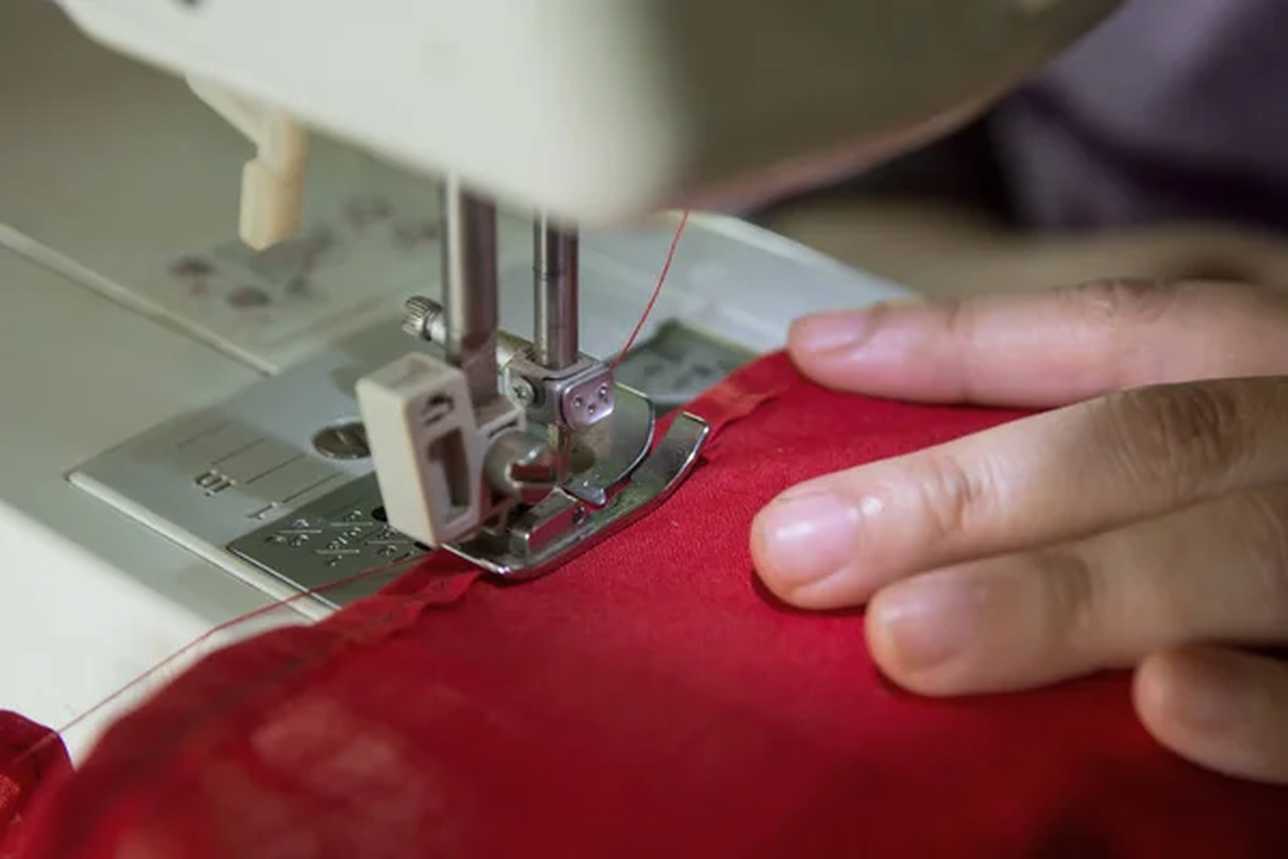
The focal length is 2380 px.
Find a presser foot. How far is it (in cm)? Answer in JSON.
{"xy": [589, 505], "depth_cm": 31.7}
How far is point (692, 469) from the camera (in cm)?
33.2
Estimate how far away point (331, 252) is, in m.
0.399
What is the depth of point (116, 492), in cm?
32.6
